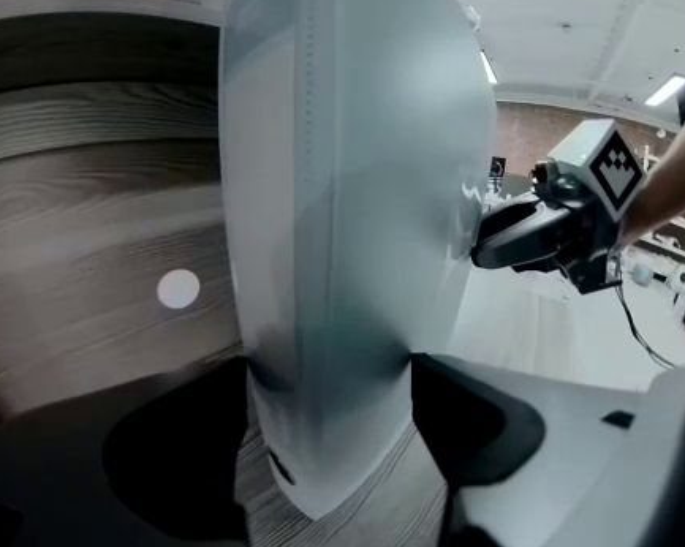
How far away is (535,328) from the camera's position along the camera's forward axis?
41.2 centimetres

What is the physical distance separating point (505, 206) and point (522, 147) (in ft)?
16.345

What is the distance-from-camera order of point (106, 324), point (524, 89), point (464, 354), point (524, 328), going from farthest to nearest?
1. point (524, 89)
2. point (524, 328)
3. point (464, 354)
4. point (106, 324)

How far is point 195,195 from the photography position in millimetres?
220

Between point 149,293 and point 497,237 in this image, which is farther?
point 149,293

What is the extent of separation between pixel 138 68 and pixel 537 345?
657 mm

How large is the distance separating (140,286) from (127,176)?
0.117 meters

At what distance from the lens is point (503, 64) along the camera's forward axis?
255.6 centimetres

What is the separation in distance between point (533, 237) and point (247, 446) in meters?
0.329

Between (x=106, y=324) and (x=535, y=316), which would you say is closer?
(x=106, y=324)

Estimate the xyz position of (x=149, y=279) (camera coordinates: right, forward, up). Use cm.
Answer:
(-20.7, 21.4, -1.1)

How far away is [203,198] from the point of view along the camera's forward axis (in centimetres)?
22.9

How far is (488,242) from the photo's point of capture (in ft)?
0.661

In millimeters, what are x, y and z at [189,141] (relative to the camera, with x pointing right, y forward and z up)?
(-155, 191, 131)

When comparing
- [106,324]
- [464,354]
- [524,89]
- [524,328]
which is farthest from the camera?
[524,89]

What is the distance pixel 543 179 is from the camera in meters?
0.202

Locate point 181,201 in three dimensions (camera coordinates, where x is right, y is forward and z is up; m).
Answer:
(-0.170, 0.211, 0.073)

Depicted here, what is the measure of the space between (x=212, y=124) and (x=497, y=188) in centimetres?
267.1

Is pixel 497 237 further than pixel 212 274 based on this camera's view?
No

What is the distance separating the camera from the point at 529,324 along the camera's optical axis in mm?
422

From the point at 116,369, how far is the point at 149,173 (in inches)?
9.09

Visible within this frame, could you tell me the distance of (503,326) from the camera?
0.420m

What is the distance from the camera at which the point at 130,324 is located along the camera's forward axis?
0.690ft
